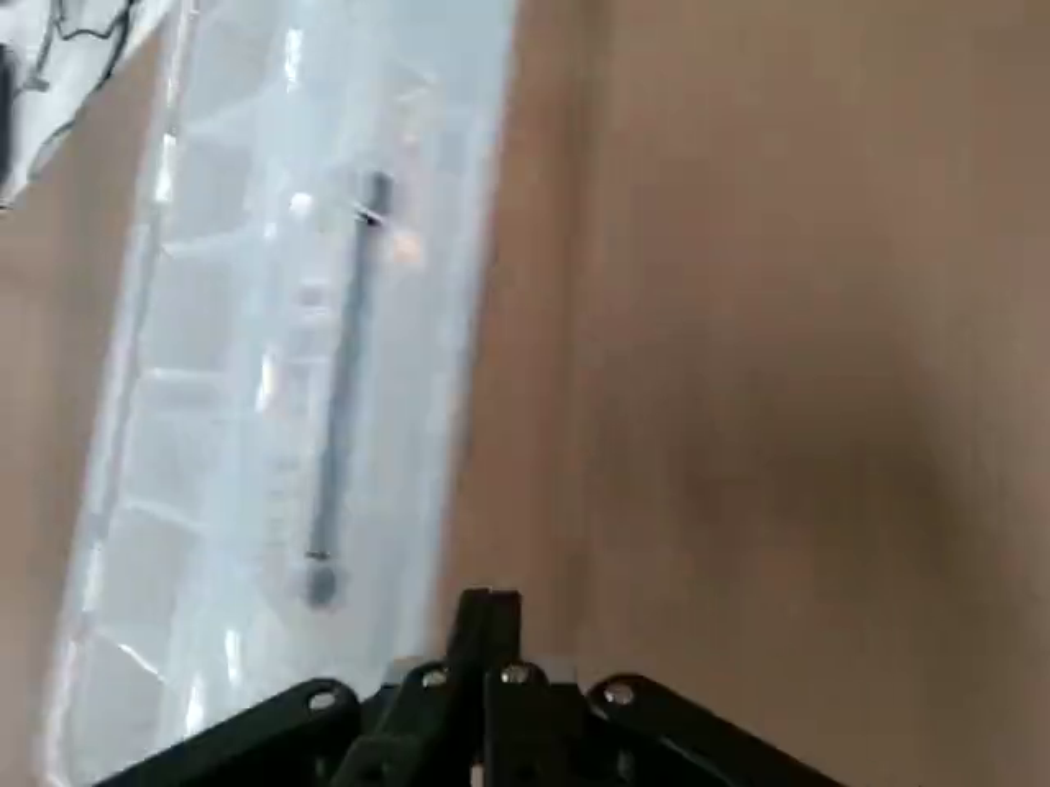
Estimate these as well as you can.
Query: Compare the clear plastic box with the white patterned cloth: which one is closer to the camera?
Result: the clear plastic box
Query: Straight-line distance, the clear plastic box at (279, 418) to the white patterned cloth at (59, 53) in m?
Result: 0.83 m
